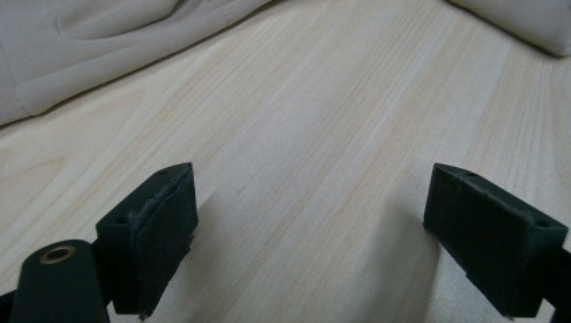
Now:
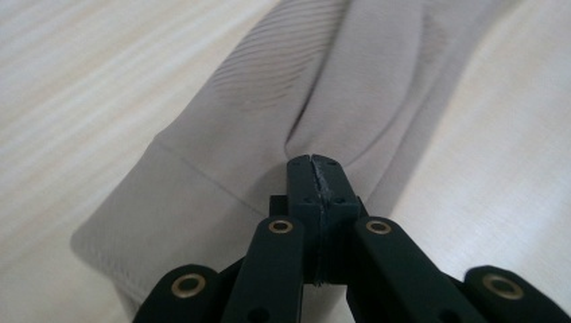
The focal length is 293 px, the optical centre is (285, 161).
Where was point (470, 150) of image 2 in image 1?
[320, 73]
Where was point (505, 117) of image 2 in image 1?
[346, 45]
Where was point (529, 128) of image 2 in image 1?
[367, 50]
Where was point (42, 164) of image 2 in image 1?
out of view
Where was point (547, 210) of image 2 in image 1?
[392, 106]
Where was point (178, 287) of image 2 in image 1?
on the gripper
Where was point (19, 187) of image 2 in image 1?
out of view
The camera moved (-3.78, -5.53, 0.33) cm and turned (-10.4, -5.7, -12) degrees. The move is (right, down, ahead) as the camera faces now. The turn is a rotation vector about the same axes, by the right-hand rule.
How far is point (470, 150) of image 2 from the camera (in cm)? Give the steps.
Match in image 1: (320, 73)
Lens distortion: small
With the camera's turn undone = (320, 73) rotated by (10.4, 5.7, 12) degrees = (379, 22)
Disparity in y = 22 - 150 = -128 px
Pixels from centre = 22 - 161 = -139 px
Depth = (focal length * move down - pixels from centre * move ahead) / disparity = (293 * (-5.53) - (-139) * 0.33) / (-128) = (-1620.29 - (-45.87)) / (-128) = -1574.42 / (-128) = 12.3 cm
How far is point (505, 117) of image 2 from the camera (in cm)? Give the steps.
Match in image 1: (346, 45)
Lens distortion: small
With the camera's turn undone = (346, 45) rotated by (10.4, 5.7, 12) degrees = (416, -6)
Disparity in y = -6 - 117 = -123 px
Pixels from centre = -6 - 161 = -167 px
Depth = (focal length * move down - pixels from centre * move ahead) / disparity = (293 * (-5.53) - (-167) * 0.33) / (-123) = (-1620.29 - (-55.11)) / (-123) = -1565.18 / (-123) = 12.7 cm
